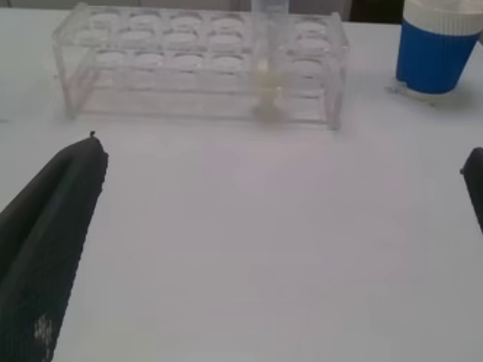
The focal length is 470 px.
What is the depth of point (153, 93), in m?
0.428
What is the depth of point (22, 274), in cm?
8.0
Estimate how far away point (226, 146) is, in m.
0.389
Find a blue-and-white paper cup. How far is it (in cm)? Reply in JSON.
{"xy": [447, 7], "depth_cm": 40.4}
